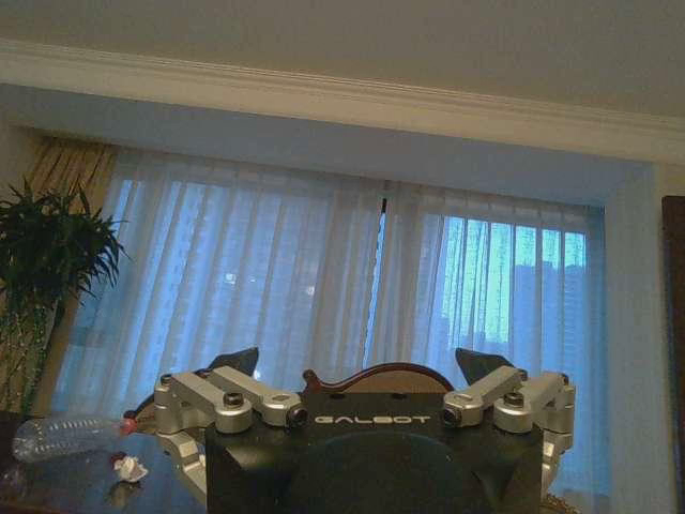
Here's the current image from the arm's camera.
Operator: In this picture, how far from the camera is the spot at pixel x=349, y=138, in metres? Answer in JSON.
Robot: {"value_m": 2.4}
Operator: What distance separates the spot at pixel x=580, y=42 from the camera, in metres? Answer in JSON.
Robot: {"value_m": 1.7}
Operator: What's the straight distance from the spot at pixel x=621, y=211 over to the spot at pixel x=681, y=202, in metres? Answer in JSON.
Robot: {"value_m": 0.4}
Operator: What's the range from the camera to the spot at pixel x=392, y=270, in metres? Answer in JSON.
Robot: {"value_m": 2.9}
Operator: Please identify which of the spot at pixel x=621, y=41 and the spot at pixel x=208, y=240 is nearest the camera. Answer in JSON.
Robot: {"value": "spot at pixel x=621, y=41"}
